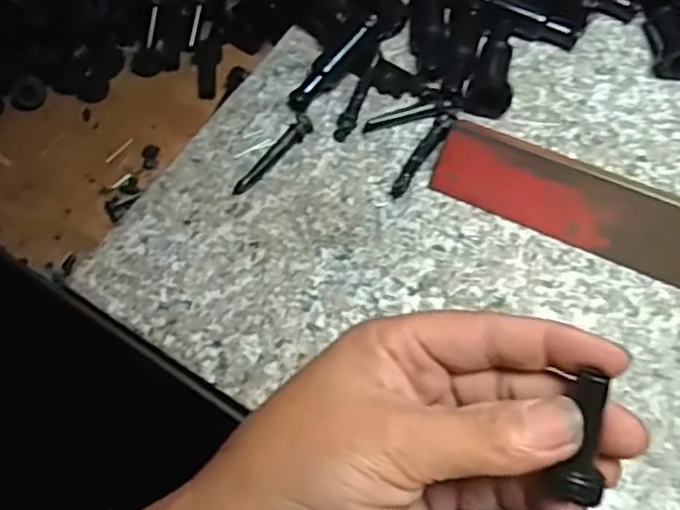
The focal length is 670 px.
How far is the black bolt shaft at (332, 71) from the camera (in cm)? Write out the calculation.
Endpoints: (377, 18), (289, 107)
Physical size ~ 7.1 cm
Apparent size = sqrt((377 - 289)**2 + (107 - 18)**2) = 125 px
Depth = focal length * physical size / apparent size = 670 * 7.1 / 125 = 38.1 cm
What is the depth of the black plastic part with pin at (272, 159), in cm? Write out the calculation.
Endpoints: (309, 117), (239, 195)
Physical size ~ 5.6 cm
Apparent size = sqrt((309 - 239)**2 + (195 - 117)**2) = 105 px
Depth = focal length * physical size / apparent size = 670 * 5.6 / 105 = 35.7 cm
